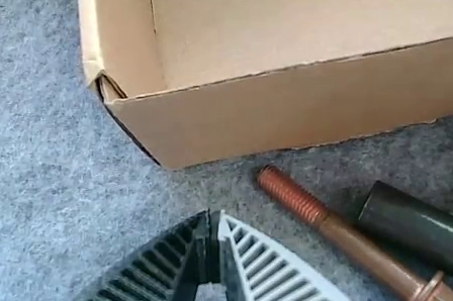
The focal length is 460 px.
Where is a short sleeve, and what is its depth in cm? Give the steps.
Pixel: (416, 224)
Opposite edges: (407, 249), (430, 204)
Apparent span = sqrt((430 - 407)^2 + (249 - 204)^2) = 51 px
True span ≈ 1.5 cm
Distance = focal length * true span / apparent span = 460 * 1.5 / 51 = 13.5 cm
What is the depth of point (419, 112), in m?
0.149
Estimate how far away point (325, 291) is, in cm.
9.5
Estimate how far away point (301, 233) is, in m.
0.155
